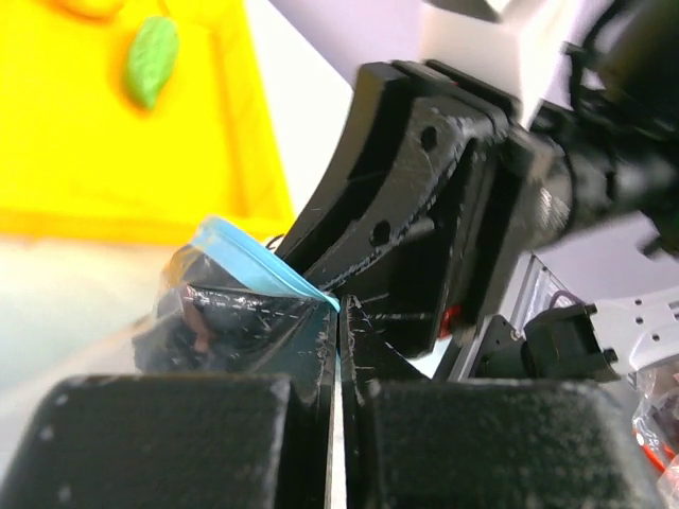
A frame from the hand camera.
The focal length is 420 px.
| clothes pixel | Not in view |
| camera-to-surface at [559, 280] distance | 724mm |
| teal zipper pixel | [265, 265] |
